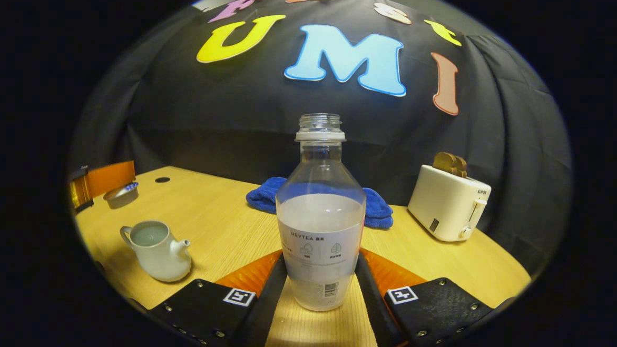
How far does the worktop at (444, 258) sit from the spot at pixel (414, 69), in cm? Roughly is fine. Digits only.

60

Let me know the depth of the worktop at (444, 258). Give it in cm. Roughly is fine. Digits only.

19

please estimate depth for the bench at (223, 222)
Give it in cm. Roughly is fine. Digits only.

27

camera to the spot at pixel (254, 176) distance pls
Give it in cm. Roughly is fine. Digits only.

49

